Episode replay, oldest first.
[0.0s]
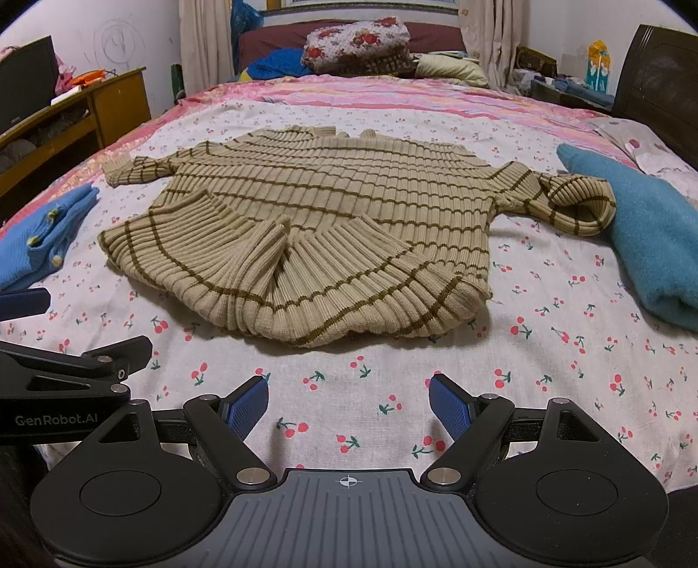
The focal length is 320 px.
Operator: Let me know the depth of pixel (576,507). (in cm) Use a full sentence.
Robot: The scene depth at pixel (576,507) is 3.9 cm.
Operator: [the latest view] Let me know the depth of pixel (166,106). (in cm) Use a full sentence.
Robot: The camera sees pixel (166,106) at a depth of 191.6 cm.
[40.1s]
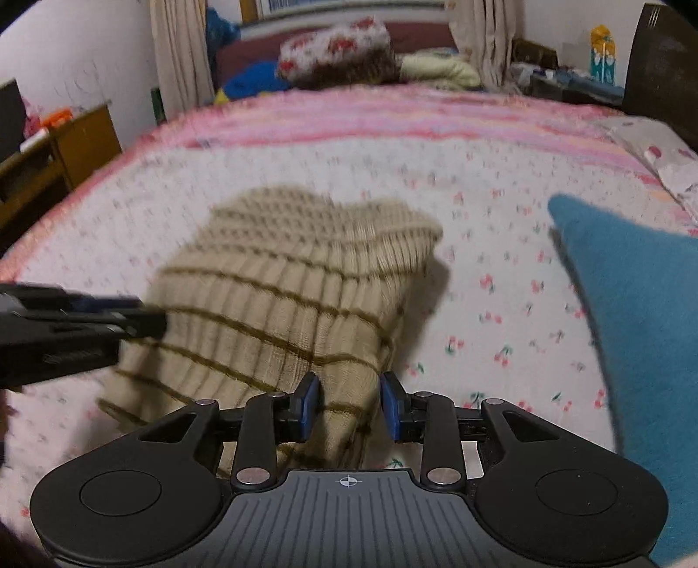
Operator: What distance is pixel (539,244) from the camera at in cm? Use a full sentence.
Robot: Pixel (539,244) lies at roughly 28.3 cm from the camera.
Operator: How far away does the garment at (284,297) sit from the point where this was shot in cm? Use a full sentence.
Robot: The depth of the garment at (284,297) is 17.3 cm.
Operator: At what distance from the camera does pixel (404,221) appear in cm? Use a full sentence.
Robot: Seen from the camera, pixel (404,221) lies at a depth of 22.2 cm.
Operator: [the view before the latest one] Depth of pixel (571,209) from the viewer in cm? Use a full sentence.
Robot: The depth of pixel (571,209) is 30.1 cm.
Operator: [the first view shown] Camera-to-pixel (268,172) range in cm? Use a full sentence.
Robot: The distance between the camera and pixel (268,172) comes out to 33.9 cm.
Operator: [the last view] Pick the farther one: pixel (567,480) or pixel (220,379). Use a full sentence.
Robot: Of pixel (567,480) and pixel (220,379), the one farther from the camera is pixel (220,379).
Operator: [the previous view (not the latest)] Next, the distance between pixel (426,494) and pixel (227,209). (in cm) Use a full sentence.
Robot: Measured point to point, pixel (426,494) and pixel (227,209) are 32.4 cm apart.
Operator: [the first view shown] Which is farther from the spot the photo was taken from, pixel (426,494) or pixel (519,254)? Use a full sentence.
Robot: As for pixel (426,494) and pixel (519,254), the farther away is pixel (519,254).
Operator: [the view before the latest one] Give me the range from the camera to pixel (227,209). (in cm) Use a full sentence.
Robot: The depth of pixel (227,209) is 31.1 cm.
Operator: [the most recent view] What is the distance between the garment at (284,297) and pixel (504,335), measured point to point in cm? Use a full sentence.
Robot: The garment at (284,297) and pixel (504,335) are 15.3 cm apart.
